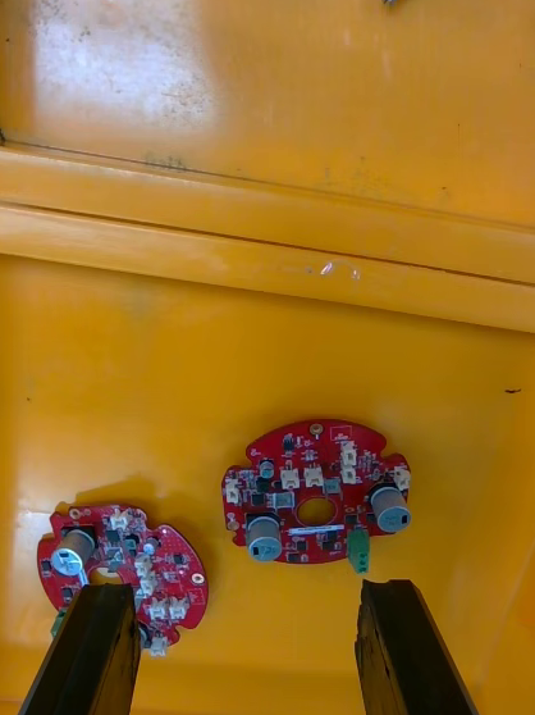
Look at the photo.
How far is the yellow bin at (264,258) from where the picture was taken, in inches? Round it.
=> Approx. 6 in.
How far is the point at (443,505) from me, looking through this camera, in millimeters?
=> Approx. 267 mm.
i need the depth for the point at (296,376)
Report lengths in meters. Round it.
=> Approx. 0.24 m.
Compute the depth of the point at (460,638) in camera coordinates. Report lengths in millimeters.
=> Approx. 296 mm.
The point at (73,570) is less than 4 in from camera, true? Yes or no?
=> No.
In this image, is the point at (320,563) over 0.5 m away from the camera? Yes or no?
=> No.
